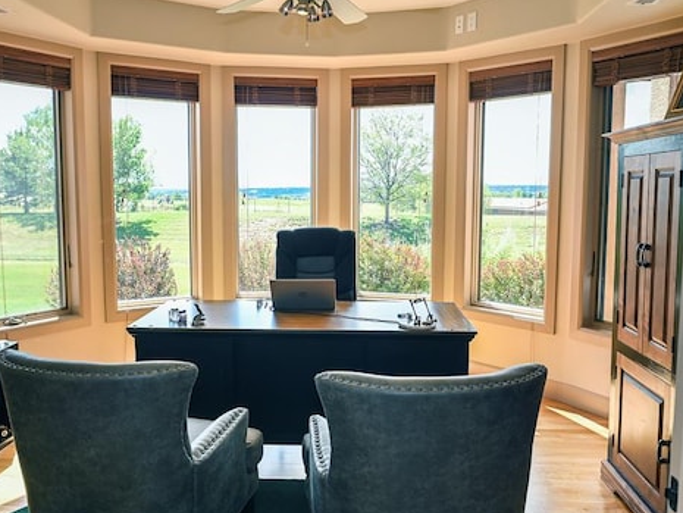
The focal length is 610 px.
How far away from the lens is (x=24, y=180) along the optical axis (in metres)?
4.20

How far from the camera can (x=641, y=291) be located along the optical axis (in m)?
2.81

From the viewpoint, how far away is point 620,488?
296cm

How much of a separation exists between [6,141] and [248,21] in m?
1.93

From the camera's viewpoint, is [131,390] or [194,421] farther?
[194,421]

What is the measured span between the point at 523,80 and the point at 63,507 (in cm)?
398

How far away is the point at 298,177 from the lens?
17.1 ft

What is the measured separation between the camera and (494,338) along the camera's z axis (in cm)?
477

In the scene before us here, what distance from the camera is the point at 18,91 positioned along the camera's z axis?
162 inches

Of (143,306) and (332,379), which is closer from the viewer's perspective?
(332,379)

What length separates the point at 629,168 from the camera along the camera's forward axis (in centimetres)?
294

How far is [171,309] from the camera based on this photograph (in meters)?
3.44

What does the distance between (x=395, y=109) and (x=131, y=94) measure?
211cm

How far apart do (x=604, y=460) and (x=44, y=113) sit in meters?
4.21

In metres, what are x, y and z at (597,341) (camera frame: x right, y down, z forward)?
(1.69, 0.56, 4.10)

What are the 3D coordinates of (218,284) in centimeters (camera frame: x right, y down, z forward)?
(-103, 23, 505)

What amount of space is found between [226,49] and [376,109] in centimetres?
132

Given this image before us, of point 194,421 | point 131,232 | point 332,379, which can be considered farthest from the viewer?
point 131,232

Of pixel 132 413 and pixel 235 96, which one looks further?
pixel 235 96

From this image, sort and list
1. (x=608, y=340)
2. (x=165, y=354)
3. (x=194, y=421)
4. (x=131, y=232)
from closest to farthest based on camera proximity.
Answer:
(x=194, y=421) → (x=165, y=354) → (x=608, y=340) → (x=131, y=232)

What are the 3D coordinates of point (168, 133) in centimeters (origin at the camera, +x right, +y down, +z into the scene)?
(-140, -99, 487)

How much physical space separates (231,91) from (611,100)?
9.29ft

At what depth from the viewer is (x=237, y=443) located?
2.26m
